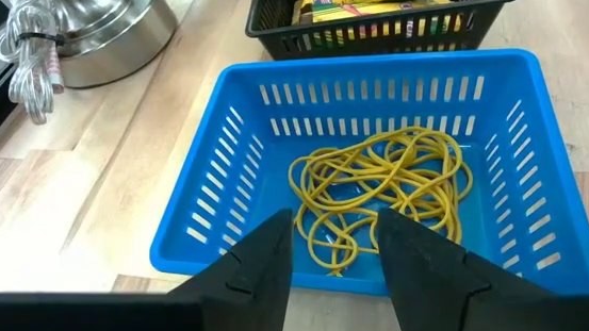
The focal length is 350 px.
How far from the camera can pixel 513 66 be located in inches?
5.97

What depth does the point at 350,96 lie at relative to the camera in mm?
184

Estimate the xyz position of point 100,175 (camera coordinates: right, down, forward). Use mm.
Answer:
(-137, 7, 248)

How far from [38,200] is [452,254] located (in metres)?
0.276

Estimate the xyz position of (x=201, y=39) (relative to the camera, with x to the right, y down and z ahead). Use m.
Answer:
(-0.084, -0.114, 0.314)

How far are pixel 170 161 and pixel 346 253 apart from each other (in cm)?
13.9

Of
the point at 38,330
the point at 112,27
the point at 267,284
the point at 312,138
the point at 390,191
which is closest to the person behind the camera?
the point at 38,330

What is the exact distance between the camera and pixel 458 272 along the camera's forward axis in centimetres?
6.4

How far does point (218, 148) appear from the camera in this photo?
17.6cm

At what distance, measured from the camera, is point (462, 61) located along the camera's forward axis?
0.157 meters

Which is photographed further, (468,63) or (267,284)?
(468,63)

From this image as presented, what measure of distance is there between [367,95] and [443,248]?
0.120 meters

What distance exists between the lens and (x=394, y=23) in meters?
0.198

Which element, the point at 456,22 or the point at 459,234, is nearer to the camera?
the point at 459,234

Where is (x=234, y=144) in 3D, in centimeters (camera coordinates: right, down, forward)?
(-3.2, -1.2, 19.0)

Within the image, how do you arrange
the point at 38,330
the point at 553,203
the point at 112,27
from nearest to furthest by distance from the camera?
the point at 38,330
the point at 553,203
the point at 112,27

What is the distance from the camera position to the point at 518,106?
14.9 cm

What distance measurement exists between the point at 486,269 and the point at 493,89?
128 mm

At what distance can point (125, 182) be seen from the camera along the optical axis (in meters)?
0.239

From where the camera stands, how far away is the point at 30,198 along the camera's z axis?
0.822 ft

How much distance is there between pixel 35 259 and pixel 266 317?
8.67 inches

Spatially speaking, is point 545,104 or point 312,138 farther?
point 312,138

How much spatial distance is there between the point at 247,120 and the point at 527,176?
0.141m
